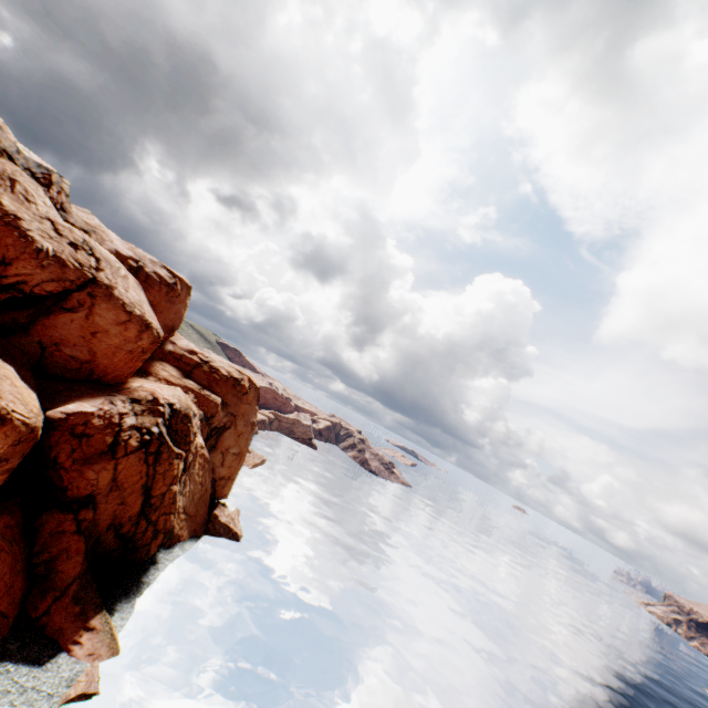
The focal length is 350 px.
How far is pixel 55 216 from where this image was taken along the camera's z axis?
3400 cm

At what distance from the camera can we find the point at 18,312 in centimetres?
3052

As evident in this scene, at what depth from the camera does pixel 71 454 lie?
92.1 feet

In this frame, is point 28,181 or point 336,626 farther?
point 336,626

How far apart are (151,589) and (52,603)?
32.6 ft

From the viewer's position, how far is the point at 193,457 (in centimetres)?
4397

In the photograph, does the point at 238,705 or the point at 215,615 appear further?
the point at 215,615

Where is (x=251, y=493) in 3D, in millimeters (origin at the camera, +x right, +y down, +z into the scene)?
(-18916, 25868, 65438)

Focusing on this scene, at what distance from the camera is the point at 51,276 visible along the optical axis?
30359mm

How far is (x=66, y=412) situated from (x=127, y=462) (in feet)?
22.0

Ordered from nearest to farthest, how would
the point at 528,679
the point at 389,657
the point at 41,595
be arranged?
the point at 41,595 → the point at 389,657 → the point at 528,679

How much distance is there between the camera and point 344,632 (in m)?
41.6

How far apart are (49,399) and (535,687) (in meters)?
71.2

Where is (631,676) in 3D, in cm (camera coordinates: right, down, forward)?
(5724, 6661, 7312)

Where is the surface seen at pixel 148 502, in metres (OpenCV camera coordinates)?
(-19.96, 14.47, 34.44)

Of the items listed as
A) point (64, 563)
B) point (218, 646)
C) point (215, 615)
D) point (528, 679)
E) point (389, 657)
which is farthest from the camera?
point (528, 679)

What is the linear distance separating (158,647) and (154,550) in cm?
985

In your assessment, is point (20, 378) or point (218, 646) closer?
point (20, 378)

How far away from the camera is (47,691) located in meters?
21.7

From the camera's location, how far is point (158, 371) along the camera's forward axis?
48.0 m

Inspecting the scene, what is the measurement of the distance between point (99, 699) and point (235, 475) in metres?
36.0

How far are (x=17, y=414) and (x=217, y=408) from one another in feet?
93.9

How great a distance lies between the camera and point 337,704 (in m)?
31.7
